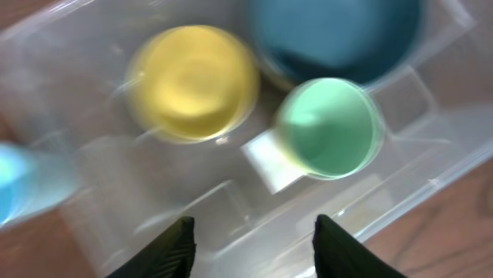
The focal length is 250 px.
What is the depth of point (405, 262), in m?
0.305
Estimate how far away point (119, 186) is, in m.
0.314
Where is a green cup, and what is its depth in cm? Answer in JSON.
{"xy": [329, 130], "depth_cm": 26.0}
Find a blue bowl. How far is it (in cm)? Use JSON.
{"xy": [341, 38], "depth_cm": 28.9}
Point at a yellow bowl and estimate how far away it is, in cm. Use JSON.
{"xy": [194, 76], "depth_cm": 29.6}
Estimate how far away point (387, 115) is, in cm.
32.1
